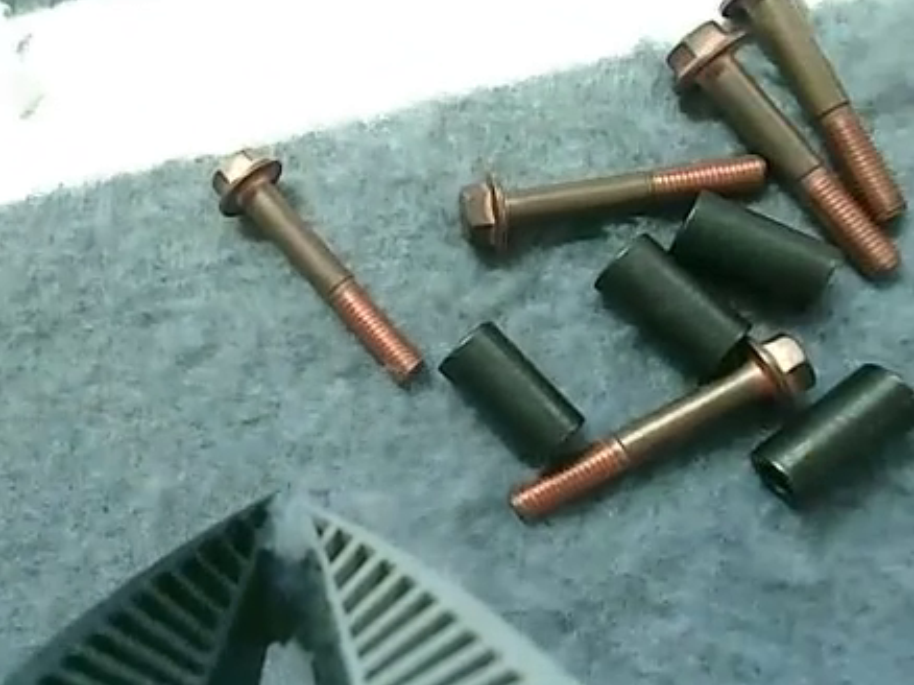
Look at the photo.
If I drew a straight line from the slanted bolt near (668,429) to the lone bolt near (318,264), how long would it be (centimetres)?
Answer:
9.5
